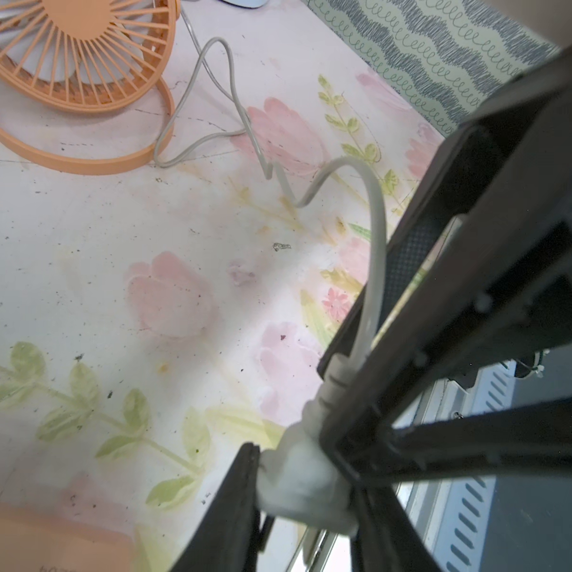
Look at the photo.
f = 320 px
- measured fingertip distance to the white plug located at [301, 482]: 0.022 m
